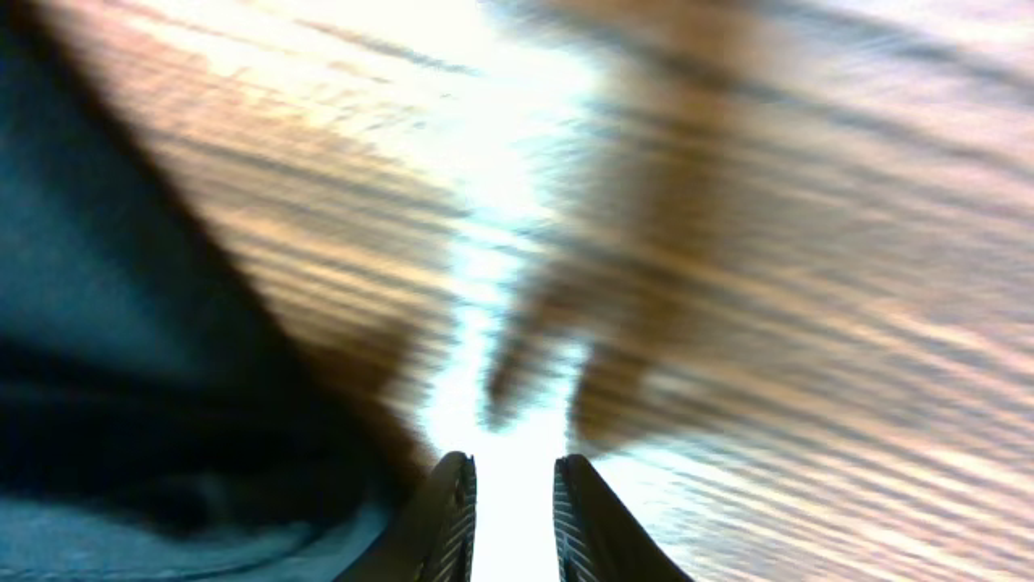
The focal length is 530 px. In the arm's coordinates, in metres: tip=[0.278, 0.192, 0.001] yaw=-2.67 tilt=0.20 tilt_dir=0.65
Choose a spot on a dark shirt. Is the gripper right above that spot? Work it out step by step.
Dark shirt: pixel (131, 388)
Spot straight below the gripper: (522, 441)
Error right in the picture: about -0.080 m
Error up in the picture: about 0.007 m
Picture right, in the arm's axes = (cos(yaw), sin(yaw)) = (cos(-2.67), sin(-2.67)) = (-0.891, -0.454)
Picture up, in the arm's axes = (-sin(yaw), cos(yaw)) = (0.454, -0.891)
Move = error right * picture right + error up * picture up = -0.080 * (-0.891, -0.454) + 0.007 * (0.454, -0.891) = (0.074, 0.030) m
New position = tip + move = (0.278, 0.192) + (0.074, 0.030) = (0.352, 0.222) m
Length of the move = sqrt(0.074^2 + 0.030^2) = 0.080 m
Lined up (within 0.02 m)? 0.080 >= 0.02, so no
